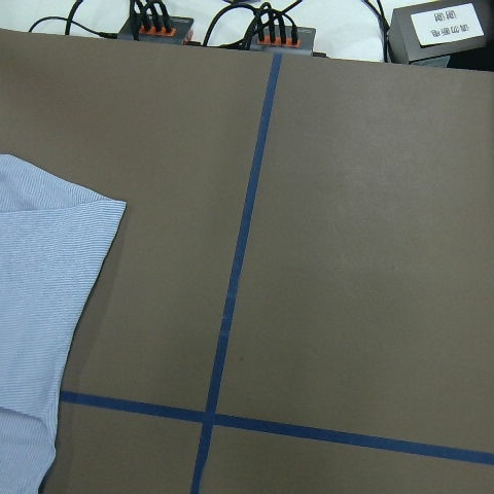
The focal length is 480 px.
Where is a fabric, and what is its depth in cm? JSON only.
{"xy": [45, 231], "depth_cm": 49.8}
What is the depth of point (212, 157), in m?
0.515
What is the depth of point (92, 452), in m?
0.437
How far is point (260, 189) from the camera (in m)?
0.503
